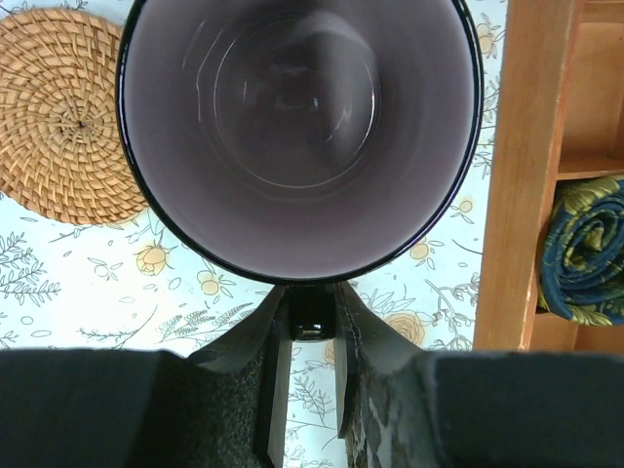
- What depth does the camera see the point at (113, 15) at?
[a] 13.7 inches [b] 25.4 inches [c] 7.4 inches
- c
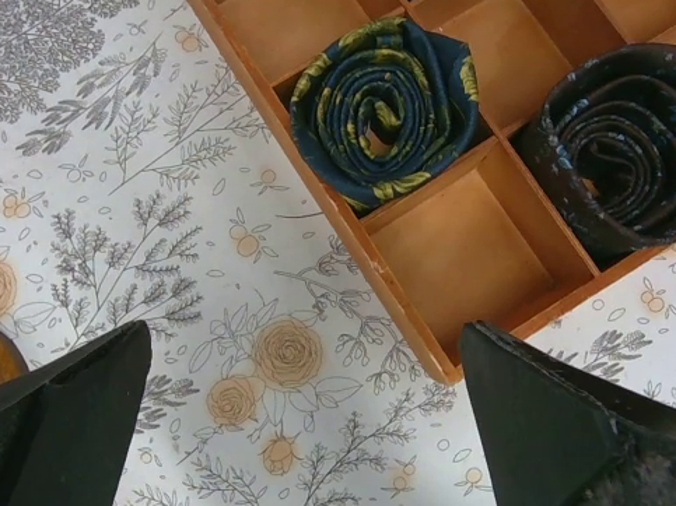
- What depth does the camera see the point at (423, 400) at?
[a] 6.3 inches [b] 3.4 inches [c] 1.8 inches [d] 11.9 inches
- d
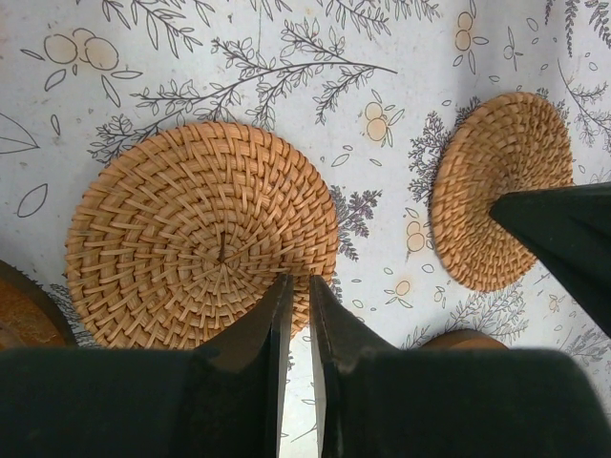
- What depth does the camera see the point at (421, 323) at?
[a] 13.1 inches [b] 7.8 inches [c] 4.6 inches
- b
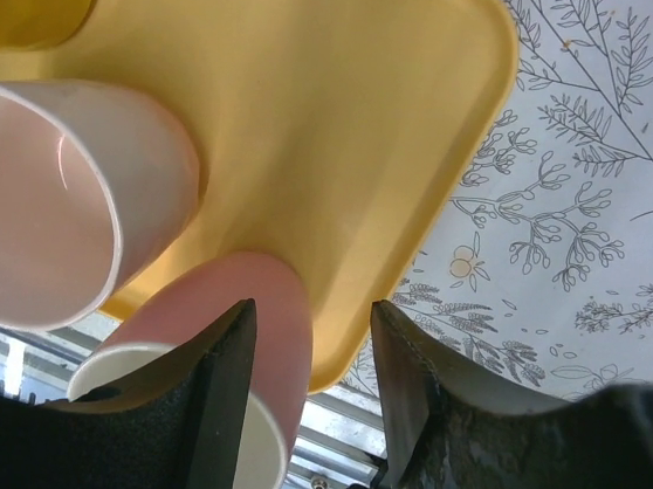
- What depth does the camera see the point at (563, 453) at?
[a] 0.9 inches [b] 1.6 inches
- b
